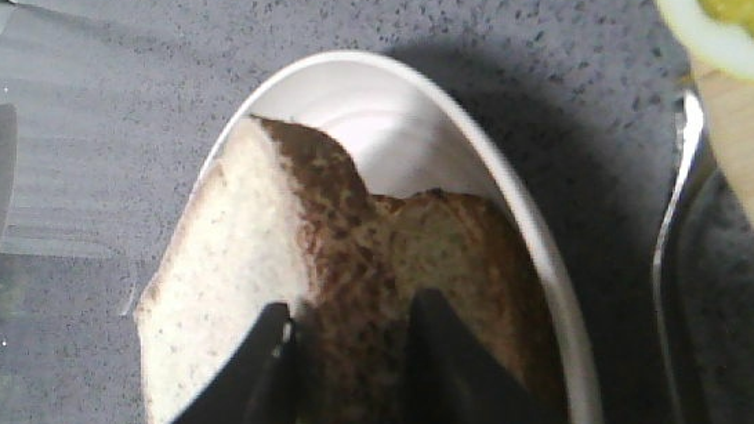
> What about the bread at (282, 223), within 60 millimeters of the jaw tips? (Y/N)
Y
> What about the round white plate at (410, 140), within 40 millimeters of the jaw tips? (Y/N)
N
